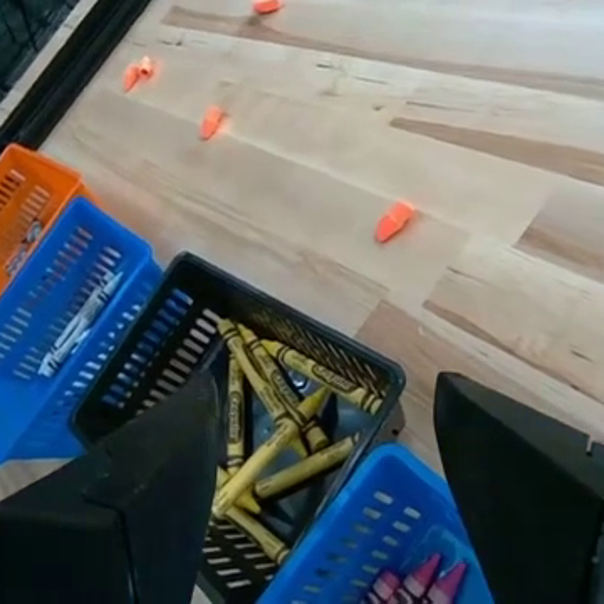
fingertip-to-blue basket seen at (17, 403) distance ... 325 mm
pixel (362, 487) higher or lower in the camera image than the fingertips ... Lower
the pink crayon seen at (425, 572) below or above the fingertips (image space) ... Below
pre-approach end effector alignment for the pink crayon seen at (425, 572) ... Right: 44 mm and down: 117 mm
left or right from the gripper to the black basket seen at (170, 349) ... Left
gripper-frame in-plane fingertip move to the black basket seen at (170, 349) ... Left: 76 mm and down: 79 mm
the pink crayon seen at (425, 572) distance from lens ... 210 mm
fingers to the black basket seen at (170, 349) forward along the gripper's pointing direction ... 185 mm
